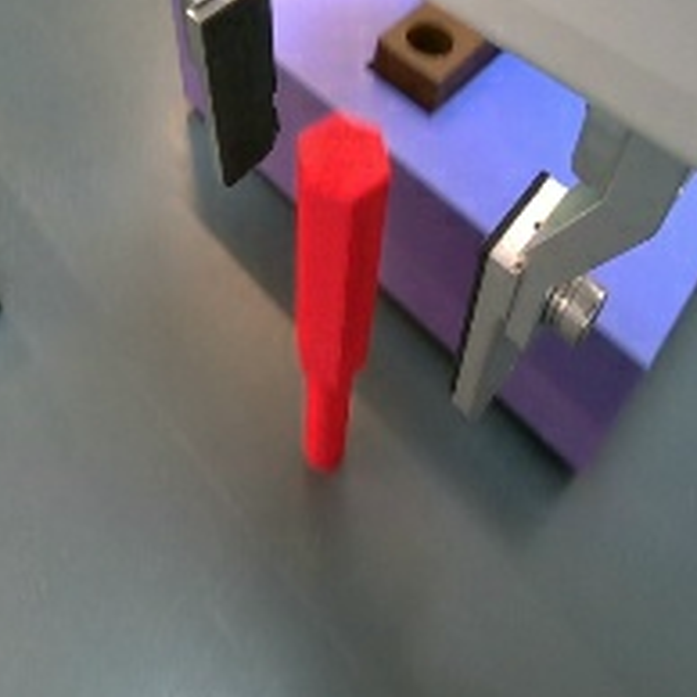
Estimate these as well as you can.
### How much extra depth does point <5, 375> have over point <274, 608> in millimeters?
about 31 mm

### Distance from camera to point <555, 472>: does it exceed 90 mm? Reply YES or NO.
YES

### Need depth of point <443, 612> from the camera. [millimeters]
about 182 mm

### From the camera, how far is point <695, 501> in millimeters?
about 208 mm

